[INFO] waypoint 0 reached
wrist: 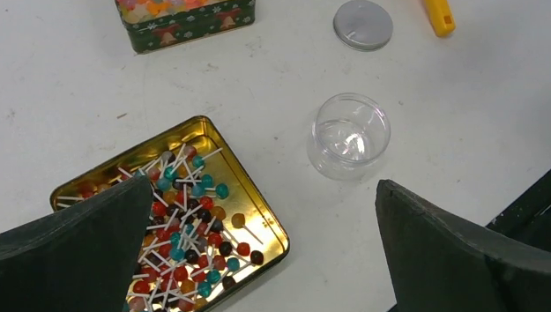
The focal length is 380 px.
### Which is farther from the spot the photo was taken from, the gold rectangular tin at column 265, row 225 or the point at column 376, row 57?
the point at column 376, row 57

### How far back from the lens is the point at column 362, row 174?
about 44.9 centimetres

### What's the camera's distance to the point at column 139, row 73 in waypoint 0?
about 47.6 centimetres

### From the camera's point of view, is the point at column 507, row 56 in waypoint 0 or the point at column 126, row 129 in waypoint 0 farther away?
the point at column 507, row 56 in waypoint 0

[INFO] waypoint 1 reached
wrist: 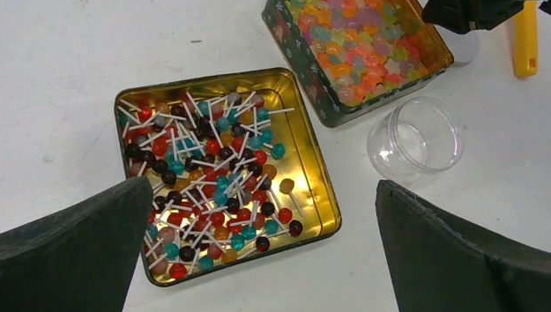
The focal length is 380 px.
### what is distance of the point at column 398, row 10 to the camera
about 48.8 centimetres

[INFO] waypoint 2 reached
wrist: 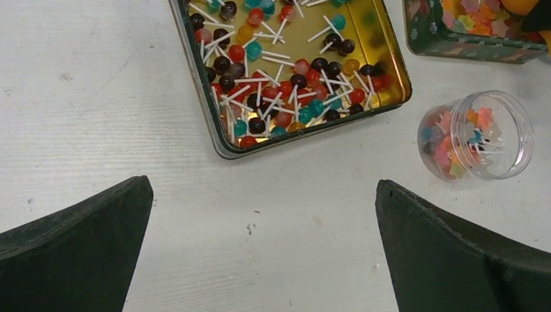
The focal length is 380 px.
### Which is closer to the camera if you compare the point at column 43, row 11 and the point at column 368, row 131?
the point at column 43, row 11

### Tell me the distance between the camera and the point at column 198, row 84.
about 30.3 centimetres

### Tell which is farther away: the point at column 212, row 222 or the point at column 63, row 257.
the point at column 212, row 222

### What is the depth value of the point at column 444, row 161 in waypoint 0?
about 46.6 centimetres

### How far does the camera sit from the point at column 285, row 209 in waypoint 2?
about 33.6 centimetres

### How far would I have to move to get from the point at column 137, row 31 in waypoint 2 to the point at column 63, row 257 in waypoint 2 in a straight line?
about 26.8 centimetres

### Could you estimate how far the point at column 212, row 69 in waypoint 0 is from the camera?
about 48.9 centimetres

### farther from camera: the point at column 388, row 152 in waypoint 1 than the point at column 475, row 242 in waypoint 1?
yes

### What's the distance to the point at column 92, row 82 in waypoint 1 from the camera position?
about 38.0 centimetres

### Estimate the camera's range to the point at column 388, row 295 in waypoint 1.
about 39.3 centimetres

